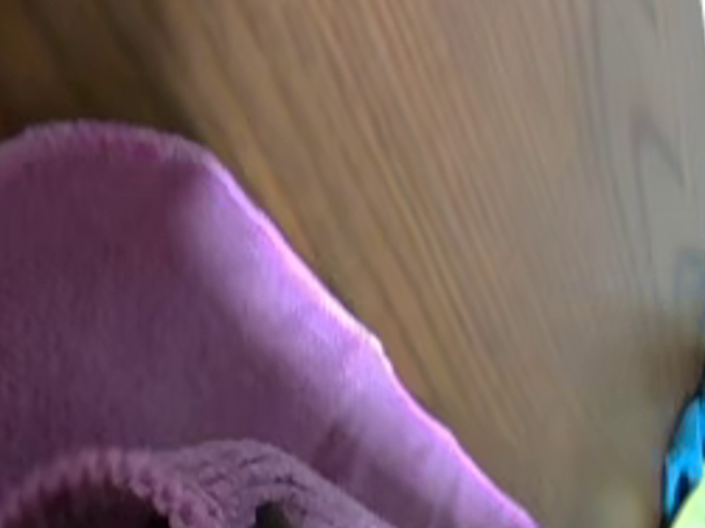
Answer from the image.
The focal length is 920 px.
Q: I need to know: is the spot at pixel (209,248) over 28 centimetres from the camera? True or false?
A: false
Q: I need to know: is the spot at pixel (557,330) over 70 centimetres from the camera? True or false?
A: false
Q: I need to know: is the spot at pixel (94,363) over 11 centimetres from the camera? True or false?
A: true
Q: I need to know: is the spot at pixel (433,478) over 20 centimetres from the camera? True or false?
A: true
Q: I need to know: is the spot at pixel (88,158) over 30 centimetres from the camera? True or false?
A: false
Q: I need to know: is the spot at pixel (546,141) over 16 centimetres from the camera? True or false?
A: true
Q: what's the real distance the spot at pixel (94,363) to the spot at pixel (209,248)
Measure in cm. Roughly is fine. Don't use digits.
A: four centimetres
